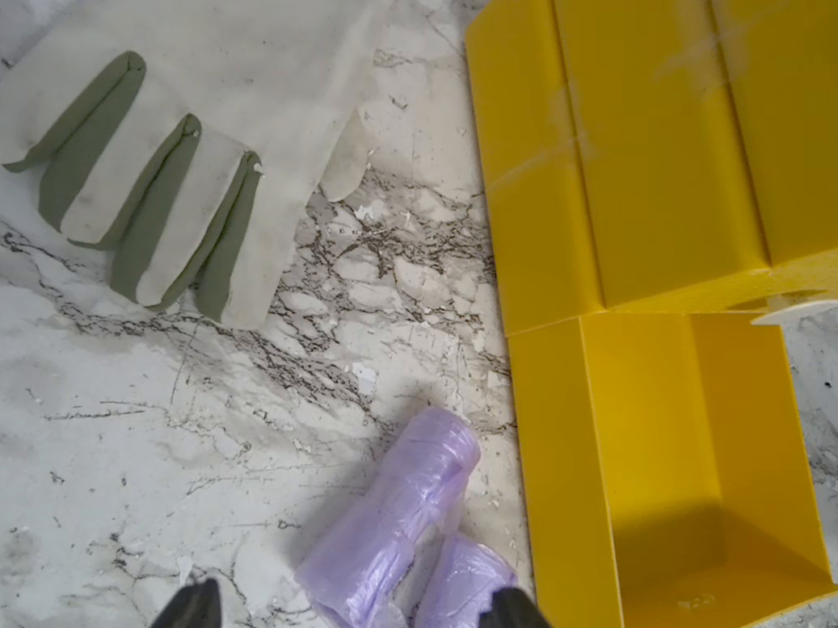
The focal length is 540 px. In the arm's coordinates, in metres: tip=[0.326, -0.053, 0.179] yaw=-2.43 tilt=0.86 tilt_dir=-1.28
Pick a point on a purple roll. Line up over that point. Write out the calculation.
Purple roll: pixel (356, 564)
Where the gripper would land: (180, 529)
Offset right in the picture ~ 0.070 m
Offset up in the picture ~ -0.013 m
Picture right, in the arm's axes = (cos(yaw), sin(yaw)) = (cos(-2.43), sin(-2.43)) = (-0.757, -0.653)
Picture up, in the arm's axes = (-sin(yaw), cos(yaw)) = (0.653, -0.757)
Move = offset right * picture right + offset up * picture up = 0.070 * (-0.757, -0.653) + (-0.013) * (0.653, -0.757) = (-0.061, -0.036) m
New position = tip + move = (0.326, -0.053) + (-0.061, -0.036) = (0.265, -0.089) m
Length of the move = sqrt((-0.061)**2 + (-0.036)**2) = 0.071 m
Already lined up (within 0.02 m)? 0.071 >= 0.02, so no
